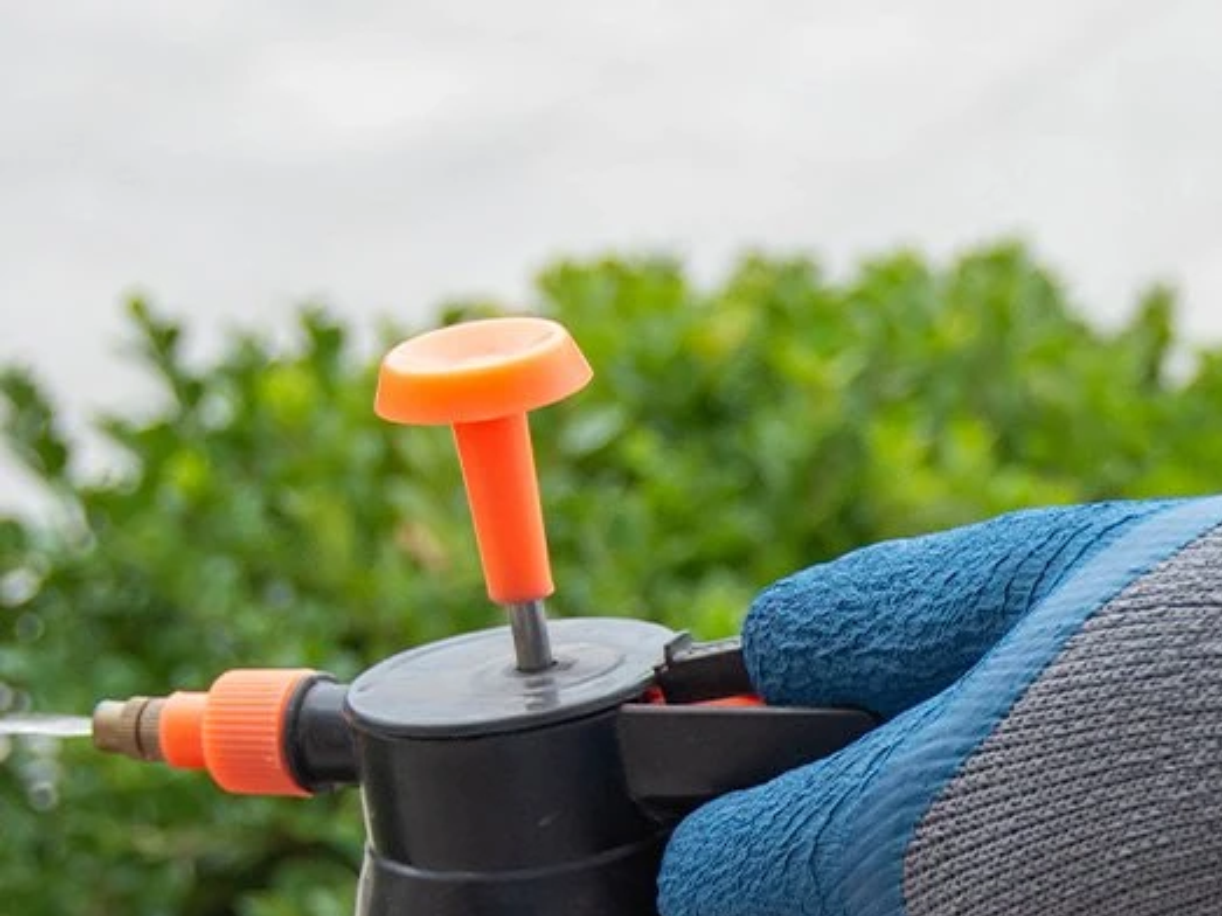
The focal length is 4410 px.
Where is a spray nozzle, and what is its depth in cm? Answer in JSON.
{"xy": [239, 732], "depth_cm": 72.4}
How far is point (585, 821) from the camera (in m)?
0.698
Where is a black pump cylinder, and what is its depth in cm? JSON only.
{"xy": [515, 893], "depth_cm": 69.7}
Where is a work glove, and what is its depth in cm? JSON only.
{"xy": [1176, 861], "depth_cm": 66.5}
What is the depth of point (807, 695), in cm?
70.8
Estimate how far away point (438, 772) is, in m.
0.693
